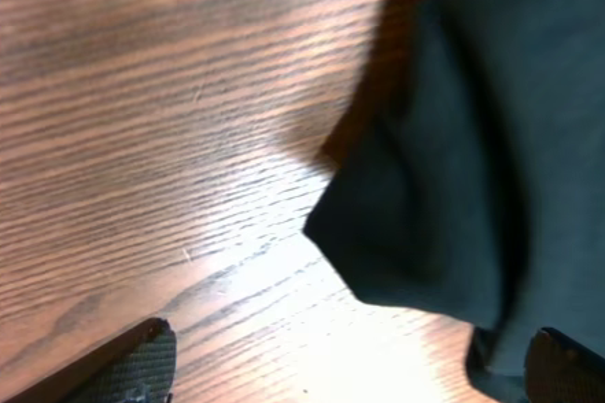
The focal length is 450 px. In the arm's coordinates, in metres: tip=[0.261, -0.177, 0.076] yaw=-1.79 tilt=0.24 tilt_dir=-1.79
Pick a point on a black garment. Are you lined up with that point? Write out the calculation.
Black garment: at (552, 199)
Spot straight below the gripper: (298, 177)
Gap right in the picture ≈ 0.086 m
Gap up in the picture ≈ -0.001 m
Picture right, in the arm's axes = (cos(yaw), sin(yaw)) = (cos(-1.79), sin(-1.79)) = (-0.217, -0.976)
Picture up, in the arm's axes = (-sin(yaw), cos(yaw)) = (0.976, -0.217)
Move = gap right · picture right + gap up · picture up = 0.086 · (-0.217, -0.976) + (-0.001) · (0.976, -0.217) = (-0.020, -0.084) m
Target = tip + move = (0.261, -0.177) + (-0.020, -0.084) = (0.241, -0.261) m
Length of the move = √((-0.020)² + (-0.084)²) = 0.086 m
Lined up (within 0.02 m)? 0.086 ≥ 0.02, so no
